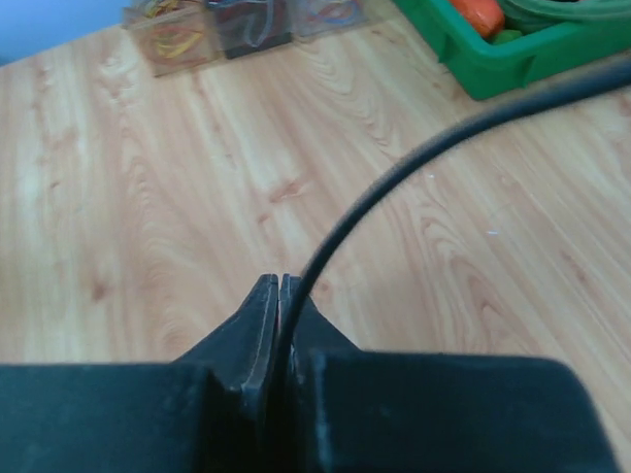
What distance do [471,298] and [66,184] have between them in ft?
1.18

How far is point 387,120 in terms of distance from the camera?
1.302ft

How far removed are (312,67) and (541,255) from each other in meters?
0.27

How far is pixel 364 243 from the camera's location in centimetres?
33.9

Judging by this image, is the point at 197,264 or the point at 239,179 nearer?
the point at 197,264

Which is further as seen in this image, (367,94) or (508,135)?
(367,94)

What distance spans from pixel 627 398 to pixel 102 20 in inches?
26.01

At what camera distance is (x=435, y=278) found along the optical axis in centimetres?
32.1

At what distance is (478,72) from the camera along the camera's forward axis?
366 mm

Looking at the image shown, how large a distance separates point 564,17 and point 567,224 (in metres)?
0.16

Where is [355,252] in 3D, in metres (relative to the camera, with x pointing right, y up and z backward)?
(0.029, -0.012, -0.336)

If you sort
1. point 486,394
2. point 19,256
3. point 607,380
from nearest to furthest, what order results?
point 486,394 → point 607,380 → point 19,256

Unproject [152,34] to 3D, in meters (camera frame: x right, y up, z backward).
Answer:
(-0.159, 0.196, -0.414)

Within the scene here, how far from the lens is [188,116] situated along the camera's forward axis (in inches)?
16.58

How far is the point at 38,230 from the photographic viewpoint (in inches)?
14.58

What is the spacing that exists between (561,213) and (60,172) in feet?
1.41

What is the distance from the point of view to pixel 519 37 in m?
0.37

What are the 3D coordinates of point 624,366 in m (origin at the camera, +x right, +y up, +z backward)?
(0.187, -0.079, -0.284)

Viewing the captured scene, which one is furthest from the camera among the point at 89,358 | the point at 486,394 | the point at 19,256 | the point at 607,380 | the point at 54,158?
the point at 54,158

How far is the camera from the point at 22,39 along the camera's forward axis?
534 mm

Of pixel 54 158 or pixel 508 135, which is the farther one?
pixel 54 158

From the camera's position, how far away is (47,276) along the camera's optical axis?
34.7cm

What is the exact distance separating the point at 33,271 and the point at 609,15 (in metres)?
0.49
